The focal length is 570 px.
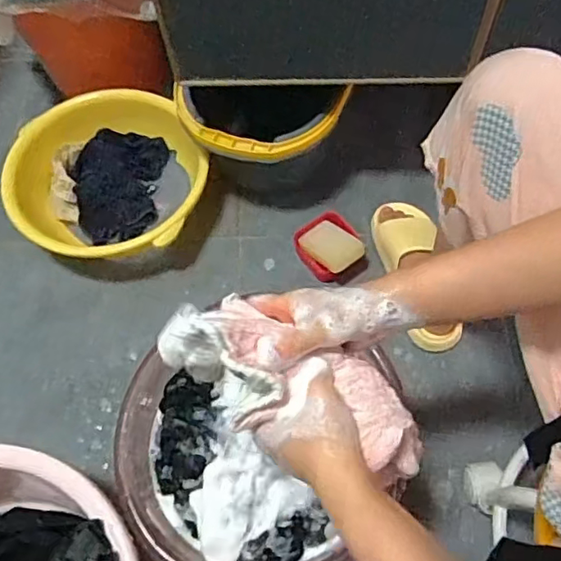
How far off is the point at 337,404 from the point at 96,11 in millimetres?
681

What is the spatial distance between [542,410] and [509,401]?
25.2 cm

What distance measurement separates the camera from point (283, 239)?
900mm

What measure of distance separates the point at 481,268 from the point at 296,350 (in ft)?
0.501

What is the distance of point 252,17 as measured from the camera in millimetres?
662

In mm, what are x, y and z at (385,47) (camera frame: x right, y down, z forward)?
(137, -303, 710)

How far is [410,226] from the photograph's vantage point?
85.8cm

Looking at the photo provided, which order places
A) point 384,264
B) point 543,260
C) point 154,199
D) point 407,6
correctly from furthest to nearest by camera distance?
point 154,199
point 384,264
point 407,6
point 543,260

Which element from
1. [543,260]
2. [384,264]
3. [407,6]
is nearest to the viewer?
[543,260]

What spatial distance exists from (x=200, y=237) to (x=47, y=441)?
0.358 metres

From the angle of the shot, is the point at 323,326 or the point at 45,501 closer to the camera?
the point at 323,326

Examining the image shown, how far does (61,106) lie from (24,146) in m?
0.083

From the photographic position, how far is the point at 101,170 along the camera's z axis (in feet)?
3.097

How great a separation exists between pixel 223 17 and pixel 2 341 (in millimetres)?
559

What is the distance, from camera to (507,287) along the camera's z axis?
417mm

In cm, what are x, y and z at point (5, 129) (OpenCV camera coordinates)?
(-47.6, -26.7, 103.0)

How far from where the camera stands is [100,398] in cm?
82.7

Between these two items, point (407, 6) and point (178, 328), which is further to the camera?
point (407, 6)

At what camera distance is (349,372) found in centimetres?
45.8

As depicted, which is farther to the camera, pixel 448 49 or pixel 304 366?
pixel 448 49

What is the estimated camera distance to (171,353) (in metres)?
0.440

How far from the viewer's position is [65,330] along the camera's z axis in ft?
2.880

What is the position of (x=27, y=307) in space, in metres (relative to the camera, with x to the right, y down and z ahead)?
(-0.375, 0.037, 0.897)
